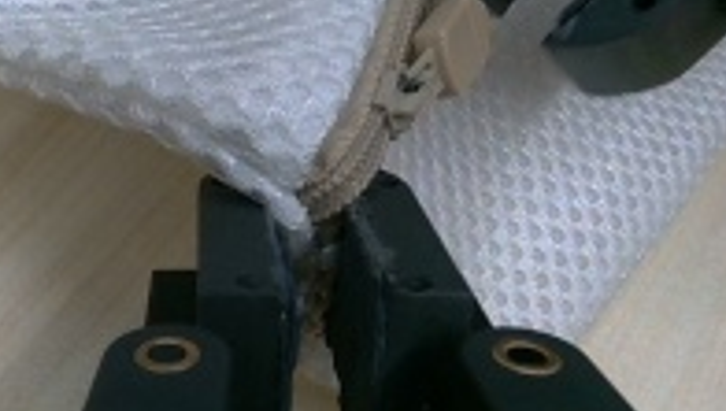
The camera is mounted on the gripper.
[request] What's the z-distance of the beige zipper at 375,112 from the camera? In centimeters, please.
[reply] 9 cm
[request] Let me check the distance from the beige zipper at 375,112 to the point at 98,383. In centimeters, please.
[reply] 5 cm
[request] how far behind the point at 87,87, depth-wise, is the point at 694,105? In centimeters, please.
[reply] 8 cm
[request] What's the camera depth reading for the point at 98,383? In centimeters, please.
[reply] 6 cm
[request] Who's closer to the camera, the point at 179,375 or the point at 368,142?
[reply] the point at 179,375
